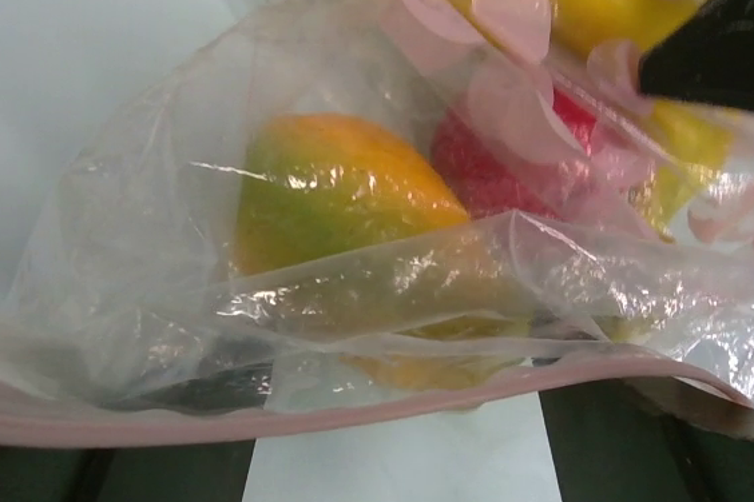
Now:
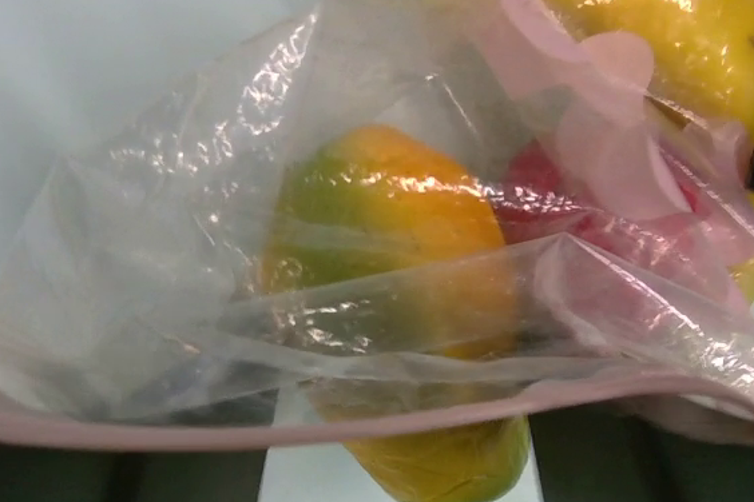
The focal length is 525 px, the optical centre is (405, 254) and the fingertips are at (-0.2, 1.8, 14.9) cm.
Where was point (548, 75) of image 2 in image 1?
[453, 56]
